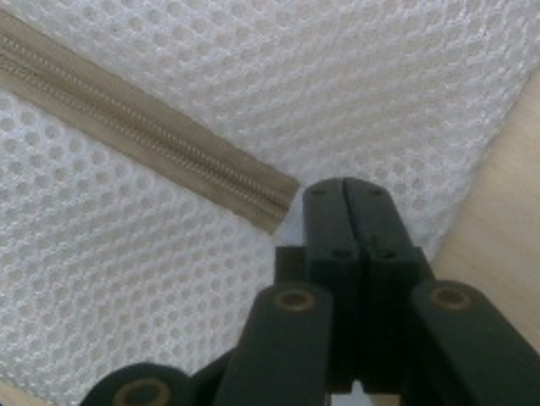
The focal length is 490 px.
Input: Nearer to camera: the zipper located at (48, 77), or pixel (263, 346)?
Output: Pixel (263, 346).
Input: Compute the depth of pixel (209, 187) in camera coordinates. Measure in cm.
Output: About 11.4 centimetres from the camera.
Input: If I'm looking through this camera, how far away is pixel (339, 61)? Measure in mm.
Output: 105 millimetres, roughly.
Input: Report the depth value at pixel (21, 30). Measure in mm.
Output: The depth is 111 millimetres.
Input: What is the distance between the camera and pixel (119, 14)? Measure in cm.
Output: I'd estimate 10.7 centimetres.
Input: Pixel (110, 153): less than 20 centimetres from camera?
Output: yes
